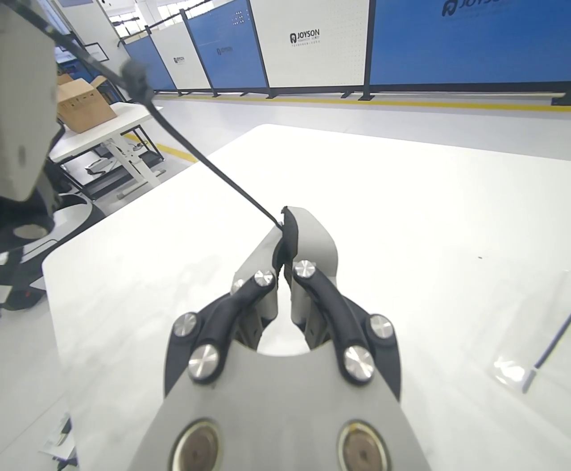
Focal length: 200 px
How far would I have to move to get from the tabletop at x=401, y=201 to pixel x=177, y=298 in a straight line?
32.7 centimetres.
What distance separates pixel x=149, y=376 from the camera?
20.0 centimetres.
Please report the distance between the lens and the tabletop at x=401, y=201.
28.4 centimetres.
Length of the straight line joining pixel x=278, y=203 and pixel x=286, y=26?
260.3 centimetres.
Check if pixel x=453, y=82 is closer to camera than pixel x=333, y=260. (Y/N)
N.
